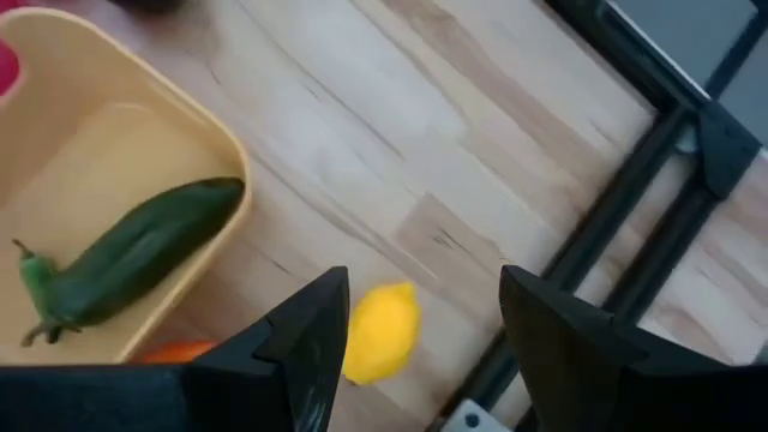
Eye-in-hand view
Swiping on a touchscreen showing this image from the green pod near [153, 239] straight over to the lemon, would the swipe go right or left?
right
In a horizontally flipped, selfie-style version of this photo, is the green pod on the left or right?
right
Cropping in from just one edge, from which edge, bottom or top, would the lemon survive longer than the green pod?
top
To get the yellow bin near [111, 138] centred in the shot as soon as possible, should the camera turn right or left?
left
If a hook dragged the yellow bin near [111, 138] horizontally until it lined up with the picture's centre, would it move left or right?
right
Which of the lemon or the green pod survives longer if the picture is cropped upward from its bottom?
the green pod
